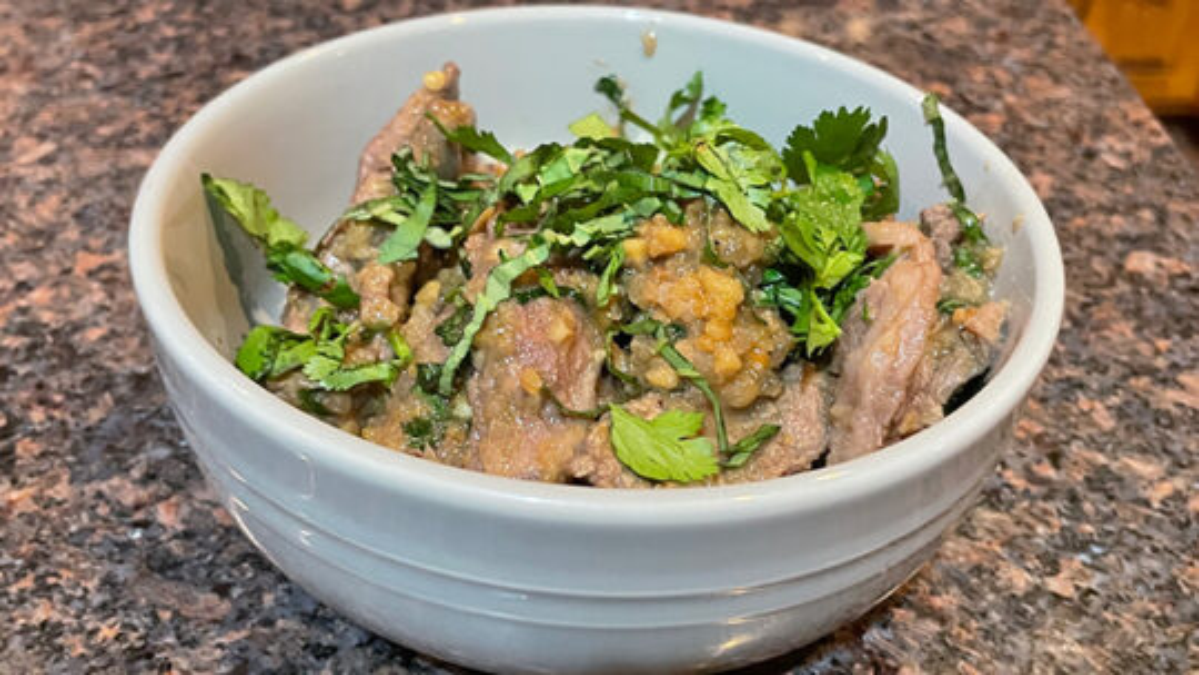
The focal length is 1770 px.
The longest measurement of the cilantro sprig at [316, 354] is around three centimetres.
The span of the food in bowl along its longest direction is twelve centimetres.
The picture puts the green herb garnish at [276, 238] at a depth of thirty centimetres.
